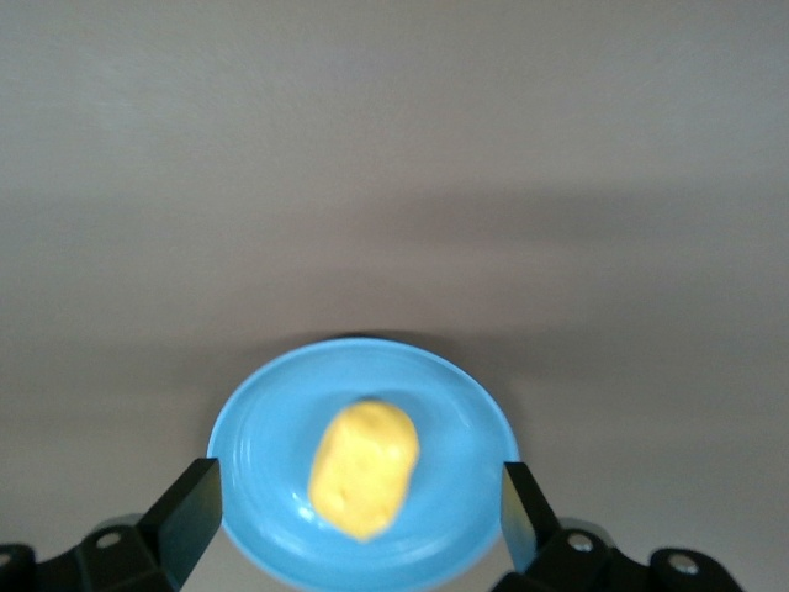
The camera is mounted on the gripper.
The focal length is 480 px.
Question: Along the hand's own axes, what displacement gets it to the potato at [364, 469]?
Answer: It's 0.7 cm to the left, 4.7 cm down and 9.6 cm forward.

